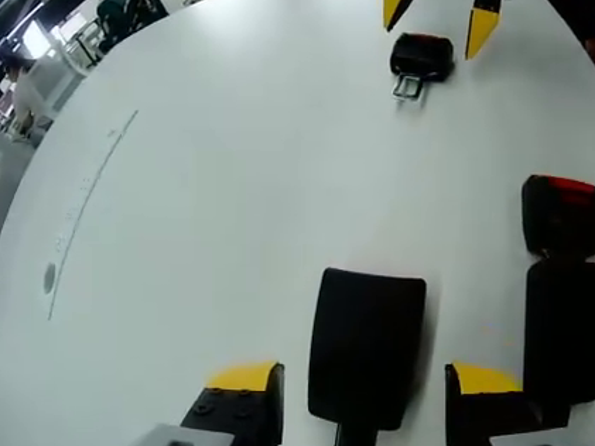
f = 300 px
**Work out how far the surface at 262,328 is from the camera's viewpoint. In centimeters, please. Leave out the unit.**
17.0

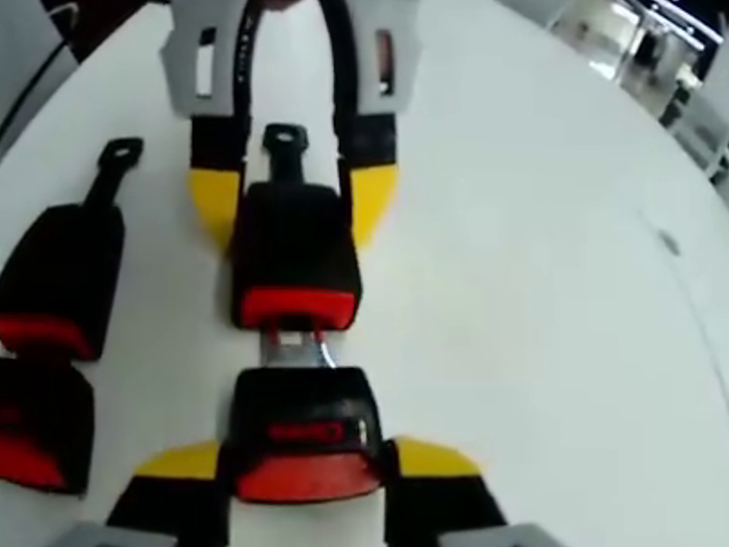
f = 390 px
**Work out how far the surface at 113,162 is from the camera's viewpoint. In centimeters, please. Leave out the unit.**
18.9

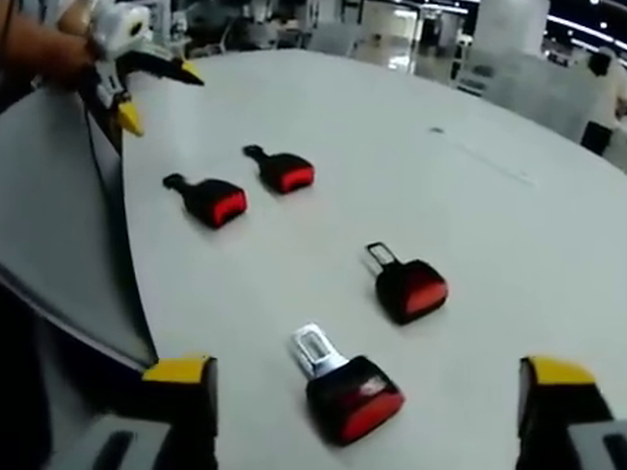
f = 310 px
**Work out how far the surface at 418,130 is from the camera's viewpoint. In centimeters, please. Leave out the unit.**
60.3

